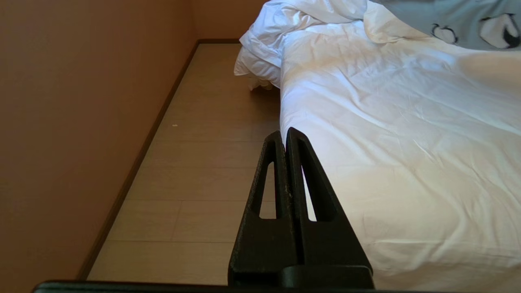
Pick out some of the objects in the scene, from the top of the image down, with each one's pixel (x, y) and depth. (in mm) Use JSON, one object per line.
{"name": "white duvet", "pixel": [260, 55], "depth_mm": 1252}
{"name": "white bed", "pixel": [417, 140], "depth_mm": 593}

